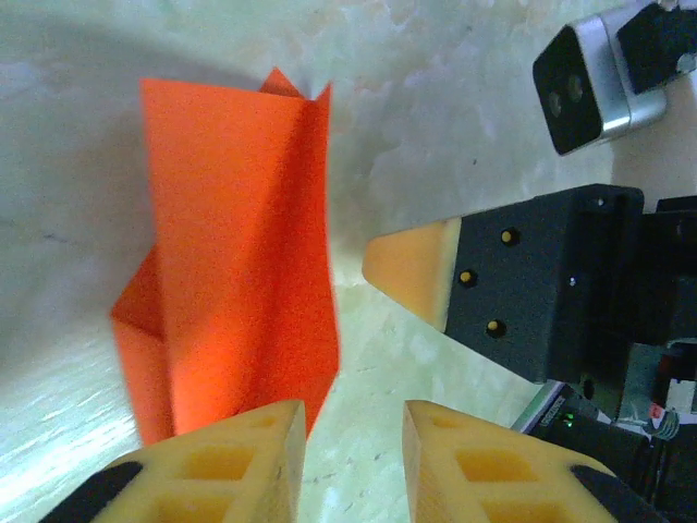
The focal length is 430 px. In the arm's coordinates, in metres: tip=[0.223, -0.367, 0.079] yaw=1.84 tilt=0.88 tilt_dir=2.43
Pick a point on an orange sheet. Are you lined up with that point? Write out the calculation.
Orange sheet: at (243, 329)
Going straight down, the gripper lands at: (220, 342)
Error right in the picture ≈ 0.008 m
Error up in the picture ≈ 0.004 m
Picture right, in the arm's axes = (cos(yaw), sin(yaw)) = (cos(1.84), sin(1.84)) = (-0.266, 0.964)
Picture up, in the arm's axes = (-sin(yaw), cos(yaw)) = (-0.964, -0.266)
Move = error right · picture right + error up · picture up = 0.008 · (-0.266, 0.964) + 0.004 · (-0.964, -0.266) = (-0.006, 0.007) m
Goal = tip + move = (0.223, -0.367) + (-0.006, 0.007) = (0.217, -0.360) m
Distance to move = √((-0.006)² + 0.007²) = 0.009 m
Lined up (within 0.02 m)? 0.009 < 0.02, so yes
